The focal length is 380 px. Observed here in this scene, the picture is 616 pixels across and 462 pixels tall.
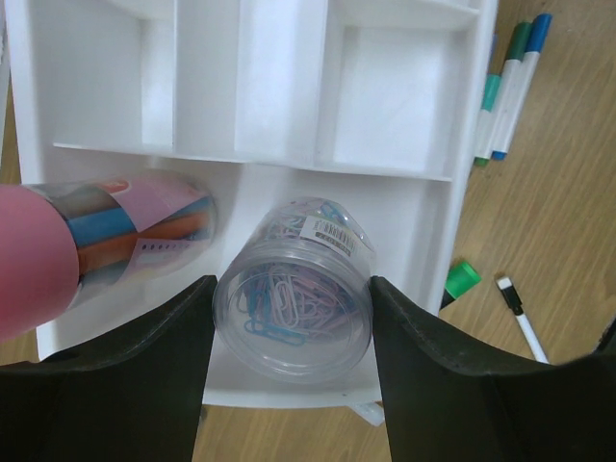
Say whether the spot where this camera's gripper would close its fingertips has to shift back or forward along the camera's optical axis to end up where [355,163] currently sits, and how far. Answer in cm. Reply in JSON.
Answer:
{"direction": "forward", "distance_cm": 2.8}

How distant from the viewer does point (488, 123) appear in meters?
0.34

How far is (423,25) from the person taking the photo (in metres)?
0.15

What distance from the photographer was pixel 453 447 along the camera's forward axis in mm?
67

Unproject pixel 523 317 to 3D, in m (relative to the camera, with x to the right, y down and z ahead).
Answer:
(0.212, 0.081, 0.372)

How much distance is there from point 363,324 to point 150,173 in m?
0.11

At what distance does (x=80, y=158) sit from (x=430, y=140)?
15.2 centimetres

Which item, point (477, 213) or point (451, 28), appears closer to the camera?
point (451, 28)

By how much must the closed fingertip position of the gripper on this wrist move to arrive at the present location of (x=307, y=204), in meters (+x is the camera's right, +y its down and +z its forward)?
(0.005, -0.033, 0.019)

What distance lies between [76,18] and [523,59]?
33.7 centimetres

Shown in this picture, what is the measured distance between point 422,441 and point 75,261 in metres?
0.10

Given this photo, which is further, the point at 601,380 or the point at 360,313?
the point at 360,313

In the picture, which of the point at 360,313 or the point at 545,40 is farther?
the point at 545,40

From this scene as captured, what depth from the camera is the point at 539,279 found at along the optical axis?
1.210 feet

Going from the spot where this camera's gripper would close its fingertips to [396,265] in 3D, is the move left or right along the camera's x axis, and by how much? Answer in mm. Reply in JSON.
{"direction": "right", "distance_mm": 49}

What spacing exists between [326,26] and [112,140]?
11.1 centimetres

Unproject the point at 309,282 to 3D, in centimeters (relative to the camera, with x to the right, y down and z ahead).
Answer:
(0.0, 1.7, 13.3)

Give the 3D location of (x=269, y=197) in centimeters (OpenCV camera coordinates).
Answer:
(-2.1, -1.9, 19.2)

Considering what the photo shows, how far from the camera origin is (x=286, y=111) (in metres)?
0.17

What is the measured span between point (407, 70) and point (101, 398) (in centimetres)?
16.4

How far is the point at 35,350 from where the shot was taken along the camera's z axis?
51.9cm

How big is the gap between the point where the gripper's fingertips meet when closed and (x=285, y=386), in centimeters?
4.7

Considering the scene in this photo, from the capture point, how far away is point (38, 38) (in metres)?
0.14

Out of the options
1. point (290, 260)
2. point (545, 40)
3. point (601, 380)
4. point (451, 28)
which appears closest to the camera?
point (601, 380)

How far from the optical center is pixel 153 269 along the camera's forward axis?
15.5 cm

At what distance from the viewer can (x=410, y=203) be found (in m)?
0.18

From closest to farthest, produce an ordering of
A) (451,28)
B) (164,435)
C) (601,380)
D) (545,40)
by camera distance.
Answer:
(601,380), (164,435), (451,28), (545,40)
